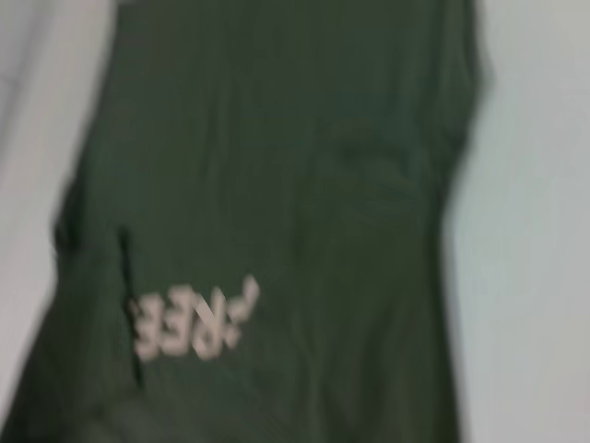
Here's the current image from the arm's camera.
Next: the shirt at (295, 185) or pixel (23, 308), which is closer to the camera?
Should be the shirt at (295, 185).
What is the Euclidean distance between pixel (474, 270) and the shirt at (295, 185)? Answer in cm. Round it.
roughly 16 cm
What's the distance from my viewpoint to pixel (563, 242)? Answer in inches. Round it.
The camera is 11 in from pixel (563, 242).
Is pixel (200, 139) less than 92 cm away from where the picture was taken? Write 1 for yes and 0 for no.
1
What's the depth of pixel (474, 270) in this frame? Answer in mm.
Looks like 306 mm.
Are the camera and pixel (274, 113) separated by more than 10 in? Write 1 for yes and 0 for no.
1
